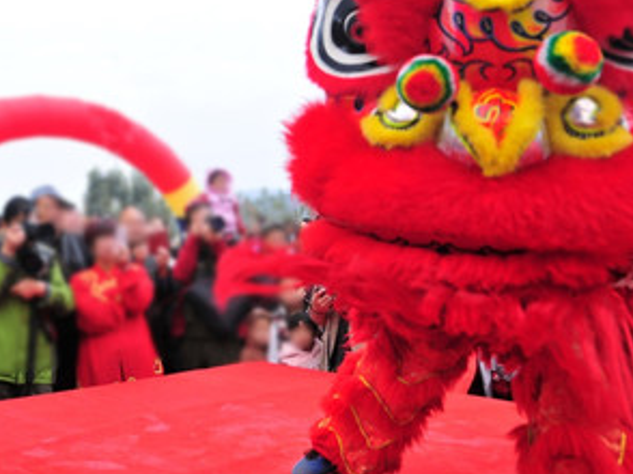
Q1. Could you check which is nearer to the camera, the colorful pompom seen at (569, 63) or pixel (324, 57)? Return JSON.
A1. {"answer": "colorful pompom seen at (569, 63)"}

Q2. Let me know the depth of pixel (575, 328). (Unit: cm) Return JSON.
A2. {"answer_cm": 213}

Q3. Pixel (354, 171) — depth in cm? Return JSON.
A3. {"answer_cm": 229}

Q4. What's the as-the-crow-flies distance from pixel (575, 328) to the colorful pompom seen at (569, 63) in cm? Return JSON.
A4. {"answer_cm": 41}

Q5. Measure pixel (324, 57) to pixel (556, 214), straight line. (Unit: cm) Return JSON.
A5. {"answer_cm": 53}

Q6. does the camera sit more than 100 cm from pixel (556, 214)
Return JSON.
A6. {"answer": true}

